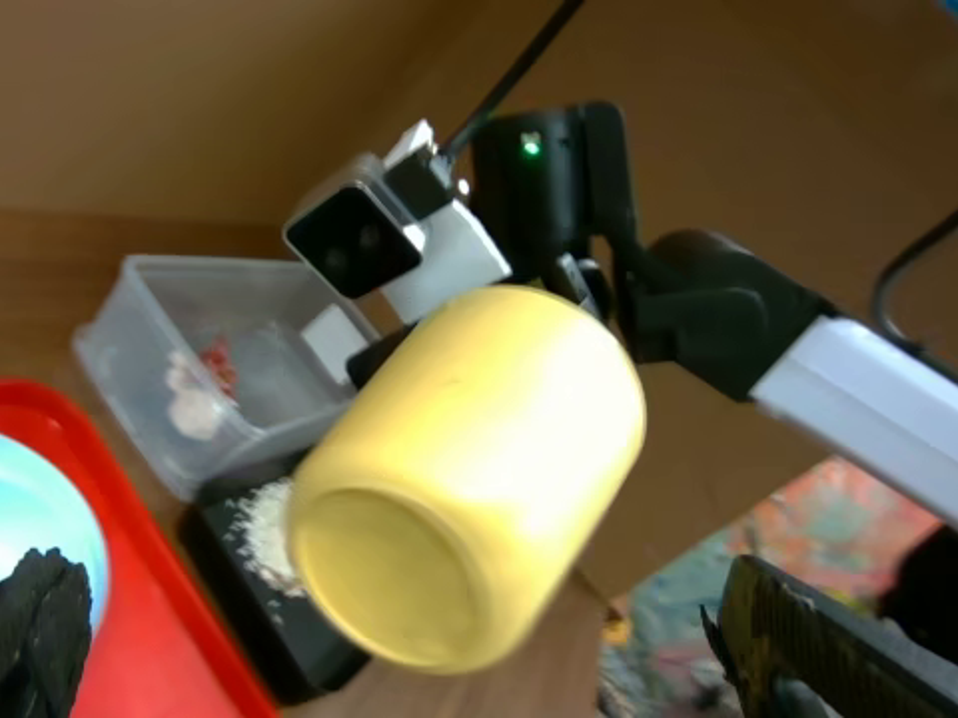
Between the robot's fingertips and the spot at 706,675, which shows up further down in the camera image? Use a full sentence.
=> In the camera image, the spot at 706,675 appears further down.
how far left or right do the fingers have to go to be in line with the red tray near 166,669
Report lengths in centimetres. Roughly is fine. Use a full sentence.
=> The arm's lateral step to align the jaws with the red tray near 166,669 is 15 cm left.
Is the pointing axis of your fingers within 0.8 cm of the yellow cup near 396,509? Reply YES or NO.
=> NO
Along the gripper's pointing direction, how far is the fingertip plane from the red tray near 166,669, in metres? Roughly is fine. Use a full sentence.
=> Projected onto the approach axis, the distance from the fingertips to the red tray near 166,669 comes to 0.21 m.
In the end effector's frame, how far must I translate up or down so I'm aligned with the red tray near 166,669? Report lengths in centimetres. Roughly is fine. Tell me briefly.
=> Move 29 cm down.
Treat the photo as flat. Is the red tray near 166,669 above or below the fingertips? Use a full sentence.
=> In the photo, the red tray near 166,669 is below the fingertips.
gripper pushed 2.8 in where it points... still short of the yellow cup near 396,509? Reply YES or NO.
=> NO
